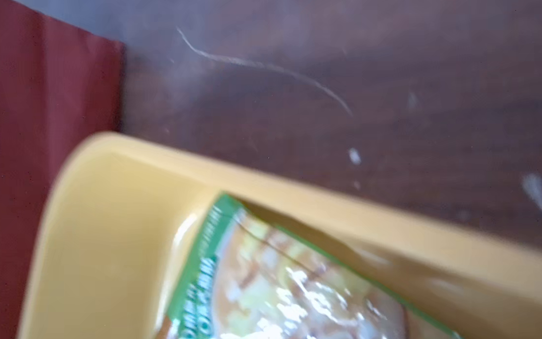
How much distance separates the camera from the point at (248, 39)?
(A) 31.0 centimetres
(B) 55.0 centimetres
(C) 17.5 centimetres
(D) 97.6 centimetres
(C)
Is the distance from the camera to the point at (258, 137) smaller than the distance from the camera to the point at (257, 287)?
(A) Yes
(B) No
(B)
Next: the point at (409, 152) or the point at (341, 52), which is closer to the camera?
(A) the point at (341, 52)
(B) the point at (409, 152)
(B)
